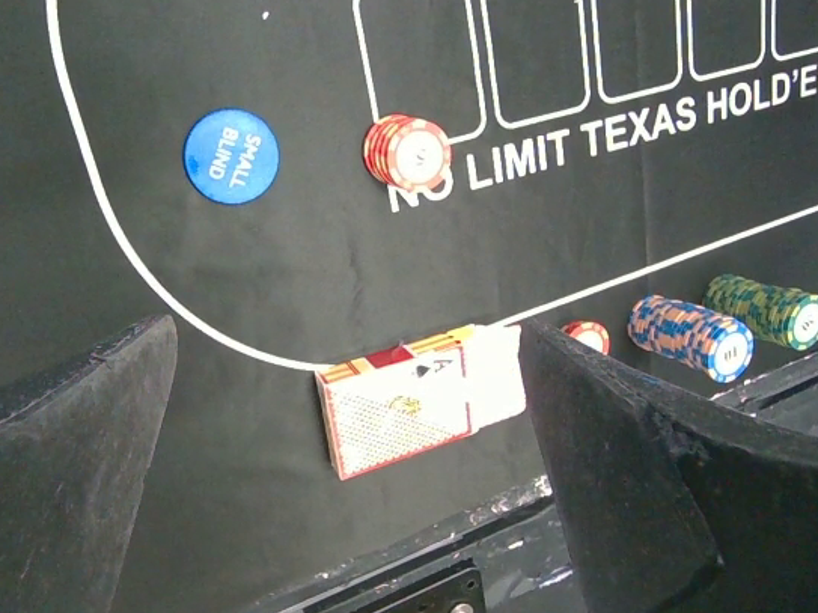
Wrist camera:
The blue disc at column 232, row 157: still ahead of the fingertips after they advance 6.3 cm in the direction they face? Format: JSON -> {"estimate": true}
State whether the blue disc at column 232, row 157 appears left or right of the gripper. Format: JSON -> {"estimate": "left"}
